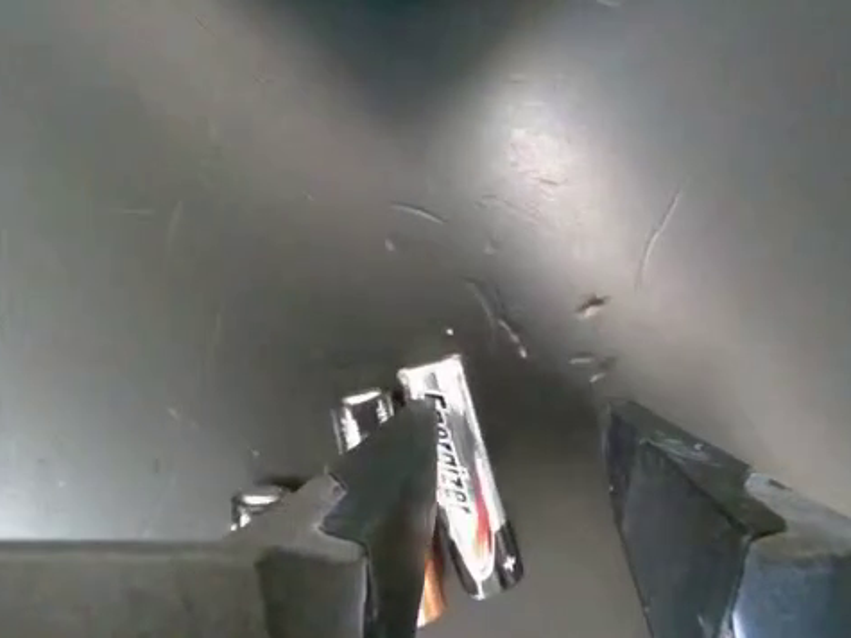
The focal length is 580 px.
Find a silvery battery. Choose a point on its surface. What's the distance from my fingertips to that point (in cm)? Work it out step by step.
Where the fingertips would meet: pixel (517, 422), depth: about 10.9 cm
Silvery battery: pixel (472, 511), depth: about 11.9 cm
Forward = object depth - fingertip depth = 11.9 - 10.9 = 1.0 cm
Right of the fingertips: about -0.8 cm
Down from the fingertips: about 2.0 cm
Distance = sqrt(forward^2 + right^2 + down^2) = sqrt(1.0^2 + (-0.8)^2 + 2.0^2) = 2.4 cm
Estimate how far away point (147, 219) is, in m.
0.123
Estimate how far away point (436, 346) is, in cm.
12.3
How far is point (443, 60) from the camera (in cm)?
11.9
